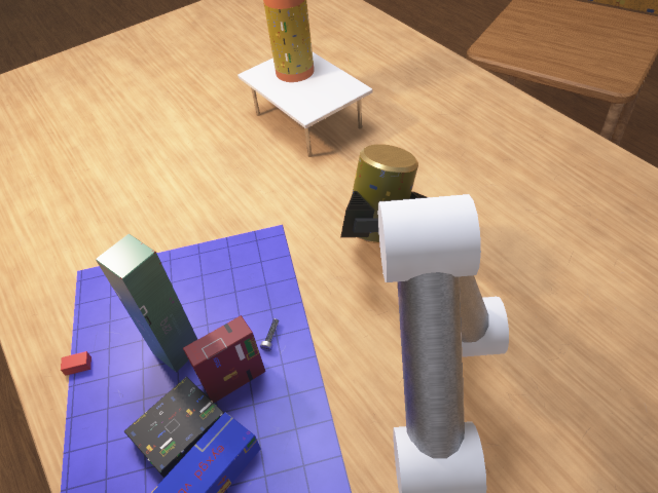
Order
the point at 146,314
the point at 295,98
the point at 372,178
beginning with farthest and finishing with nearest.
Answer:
the point at 295,98 > the point at 372,178 > the point at 146,314

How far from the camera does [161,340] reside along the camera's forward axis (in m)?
0.636

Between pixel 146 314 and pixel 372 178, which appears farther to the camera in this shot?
pixel 372 178

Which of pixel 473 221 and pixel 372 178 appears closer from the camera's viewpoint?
pixel 473 221

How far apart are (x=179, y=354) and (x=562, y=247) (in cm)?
52.2

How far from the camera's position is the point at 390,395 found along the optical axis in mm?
646

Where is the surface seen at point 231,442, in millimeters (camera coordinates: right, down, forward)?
(-101, 203, 585)

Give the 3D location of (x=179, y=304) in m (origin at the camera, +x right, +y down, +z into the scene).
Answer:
(-0.168, 0.065, 0.633)

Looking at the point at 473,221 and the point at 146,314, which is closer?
the point at 473,221

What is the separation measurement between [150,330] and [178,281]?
6.58 inches

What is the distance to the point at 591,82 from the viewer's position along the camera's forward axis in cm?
139.4

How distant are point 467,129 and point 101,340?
65.2 cm

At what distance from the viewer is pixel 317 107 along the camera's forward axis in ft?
2.905

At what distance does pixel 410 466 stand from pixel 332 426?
0.824 ft

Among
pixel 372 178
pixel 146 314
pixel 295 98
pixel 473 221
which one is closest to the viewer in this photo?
pixel 473 221

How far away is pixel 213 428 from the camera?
23.45 inches

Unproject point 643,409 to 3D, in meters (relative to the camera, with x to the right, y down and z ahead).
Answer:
(0.341, 0.177, 0.613)

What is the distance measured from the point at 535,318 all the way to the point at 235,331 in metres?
0.366

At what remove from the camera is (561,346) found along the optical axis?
2.198ft

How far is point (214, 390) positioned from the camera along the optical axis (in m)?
0.640

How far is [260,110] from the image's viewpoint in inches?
40.53

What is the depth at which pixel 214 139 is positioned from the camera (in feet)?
3.229

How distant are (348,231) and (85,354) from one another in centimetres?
35.7
